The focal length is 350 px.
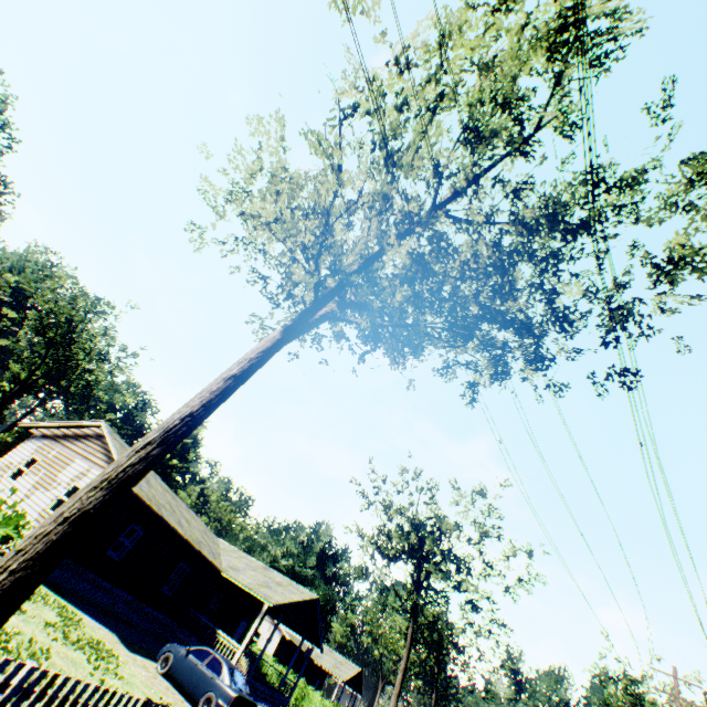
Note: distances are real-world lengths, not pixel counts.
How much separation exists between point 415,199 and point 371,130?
5.81 meters

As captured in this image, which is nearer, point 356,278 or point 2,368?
point 356,278

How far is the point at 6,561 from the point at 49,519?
67cm

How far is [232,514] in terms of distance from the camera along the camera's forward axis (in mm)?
79438

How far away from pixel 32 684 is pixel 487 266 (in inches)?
501

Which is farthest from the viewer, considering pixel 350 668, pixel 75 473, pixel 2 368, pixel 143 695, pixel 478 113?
pixel 2 368

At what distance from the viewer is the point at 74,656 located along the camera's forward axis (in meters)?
10.1

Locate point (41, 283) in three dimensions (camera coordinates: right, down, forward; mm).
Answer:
(-66763, -15007, 75625)

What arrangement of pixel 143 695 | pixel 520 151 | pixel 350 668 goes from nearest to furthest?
pixel 520 151, pixel 143 695, pixel 350 668

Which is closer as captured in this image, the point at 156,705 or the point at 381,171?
the point at 156,705

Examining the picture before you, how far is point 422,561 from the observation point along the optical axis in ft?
112

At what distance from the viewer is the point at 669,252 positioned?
11492mm

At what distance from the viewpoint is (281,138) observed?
29.0 feet

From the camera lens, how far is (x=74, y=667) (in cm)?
940

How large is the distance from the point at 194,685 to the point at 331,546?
203 feet

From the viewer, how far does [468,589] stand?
28.4 metres

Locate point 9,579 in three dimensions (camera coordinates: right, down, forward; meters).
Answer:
(-5.10, 3.35, 5.23)

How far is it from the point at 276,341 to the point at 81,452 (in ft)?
59.9

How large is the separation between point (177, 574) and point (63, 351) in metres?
34.1

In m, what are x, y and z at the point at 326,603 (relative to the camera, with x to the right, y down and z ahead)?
(-4.61, 42.65, 60.25)

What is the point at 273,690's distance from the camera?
77.2ft

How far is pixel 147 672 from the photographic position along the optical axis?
13.5m
